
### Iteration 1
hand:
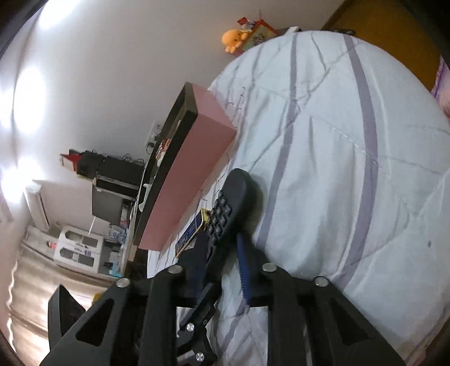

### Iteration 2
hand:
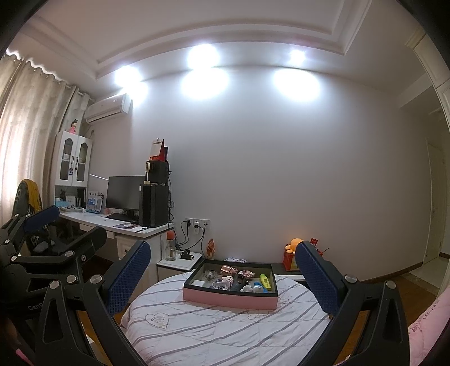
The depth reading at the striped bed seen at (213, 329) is 0.322 meters.
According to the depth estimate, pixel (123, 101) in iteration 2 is 1.716 meters from the camera.
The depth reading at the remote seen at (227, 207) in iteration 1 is 0.116 meters.
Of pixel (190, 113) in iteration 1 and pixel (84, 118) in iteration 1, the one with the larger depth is pixel (84, 118) in iteration 1.
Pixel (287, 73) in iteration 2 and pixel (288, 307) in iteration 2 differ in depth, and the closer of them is pixel (288, 307) in iteration 2.
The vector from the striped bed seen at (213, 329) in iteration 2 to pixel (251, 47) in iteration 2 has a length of 2.168 meters.
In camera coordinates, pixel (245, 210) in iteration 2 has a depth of 1.596 meters.
